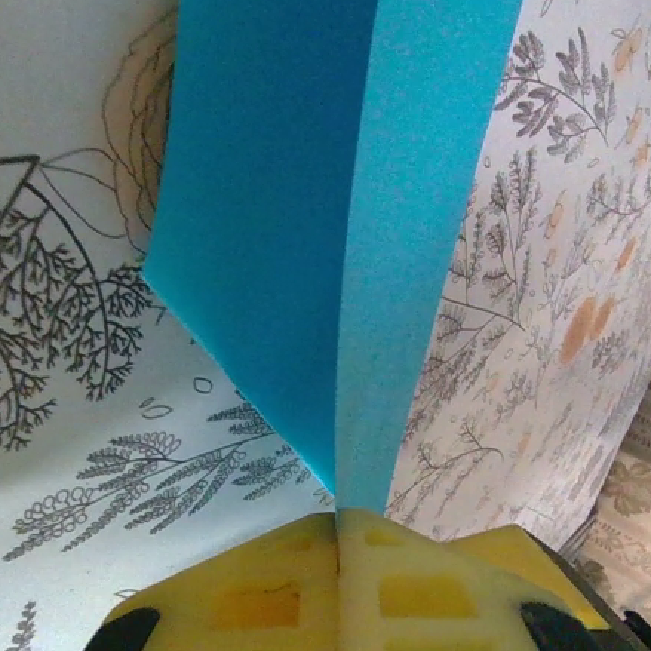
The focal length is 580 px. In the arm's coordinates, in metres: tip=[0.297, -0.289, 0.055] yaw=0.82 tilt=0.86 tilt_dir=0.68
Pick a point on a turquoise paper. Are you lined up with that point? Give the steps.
Turquoise paper: at (295, 67)
Spot straight below the gripper: (191, 435)
Offset right in the image ≈ 0.013 m
Offset up in the image ≈ 0.068 m
Image right, in the arm's axes = (cos(yaw), sin(yaw)) = (cos(0.82), sin(0.82)) = (0.682, 0.731)
Image up, in the arm's axes = (-sin(yaw), cos(yaw)) = (-0.731, 0.682)
Move = offset right × image right + offset up × image up = 0.013 × (0.682, 0.731) + 0.068 × (-0.731, 0.682) = (-0.041, 0.056) m
New position = tip + move = (0.297, -0.289) + (-0.041, 0.056) = (0.256, -0.233) m
Distance to move = √((-0.041)² + 0.056²) = 0.069 m
Lined up (within 0.02 m)? 0.069 ≥ 0.02, so no
